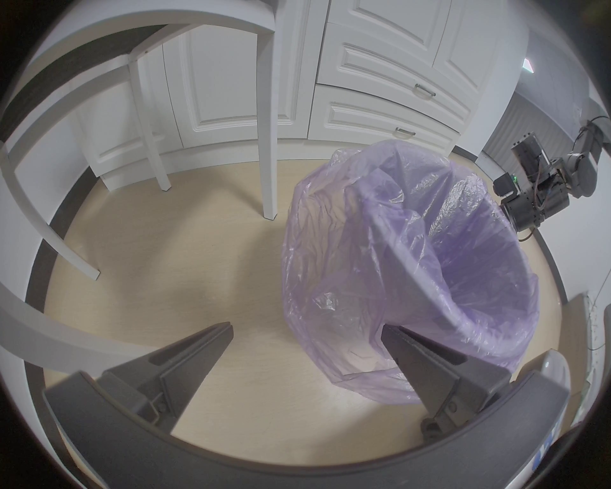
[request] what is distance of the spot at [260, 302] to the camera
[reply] 278 millimetres.
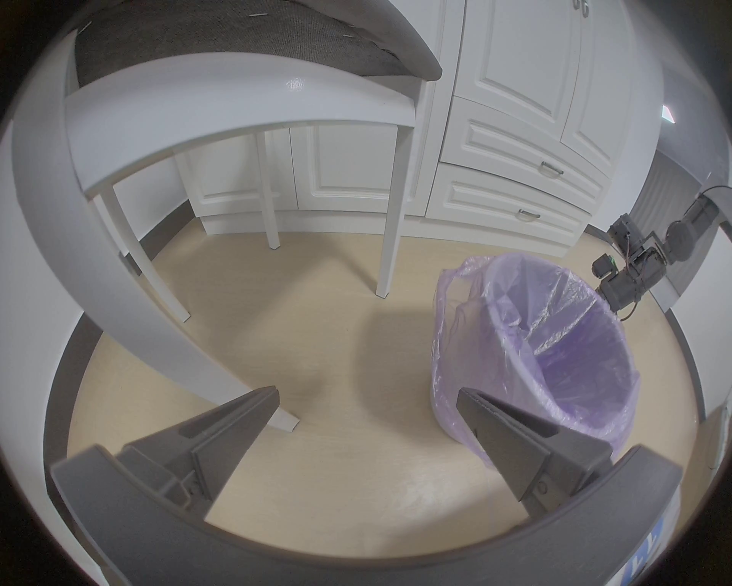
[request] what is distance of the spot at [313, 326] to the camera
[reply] 401 millimetres.
